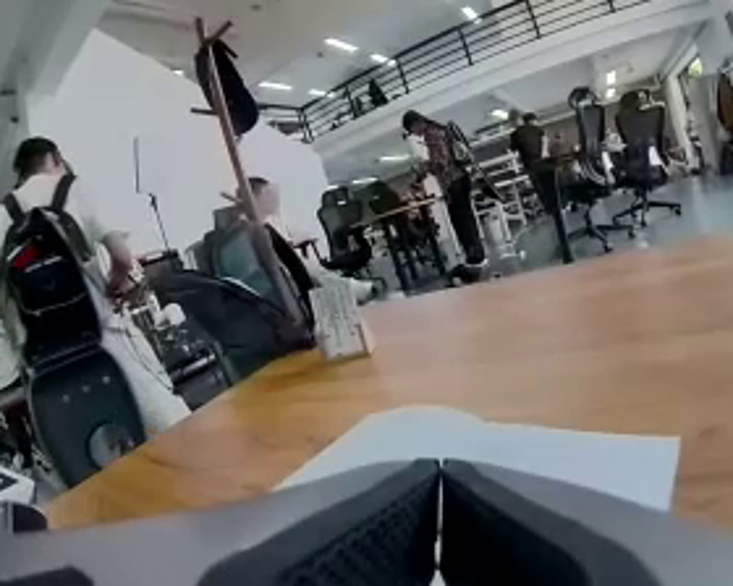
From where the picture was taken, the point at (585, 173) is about 242.7cm away.
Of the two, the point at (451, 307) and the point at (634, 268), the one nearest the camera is the point at (634, 268).
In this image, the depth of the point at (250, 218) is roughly 109.0cm.
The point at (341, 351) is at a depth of 75.3cm.
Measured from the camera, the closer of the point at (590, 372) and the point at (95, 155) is the point at (590, 372).
